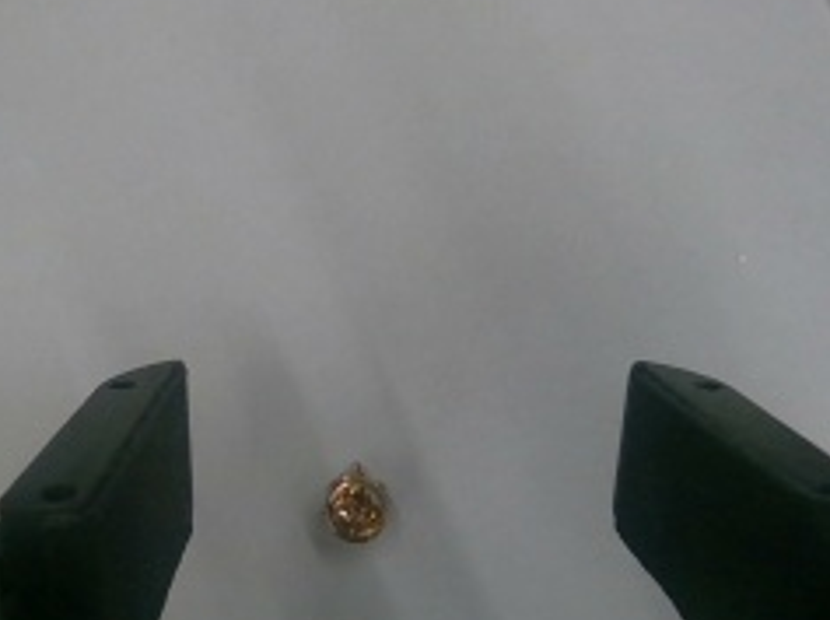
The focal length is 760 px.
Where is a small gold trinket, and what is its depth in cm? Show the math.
Position in the image: (355, 506)
Endpoints: (333, 482), (380, 529)
Span in pixels = √((380 - 333)² + (529 - 482)²) = 66 px
Actual span ≈ 1.2 cm
Distance = focal length · actual span / span in pixels = 760 · 1.2 / 66 = 13.8 cm
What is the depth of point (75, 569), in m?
0.066
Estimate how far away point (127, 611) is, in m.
0.074
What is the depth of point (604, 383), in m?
0.147
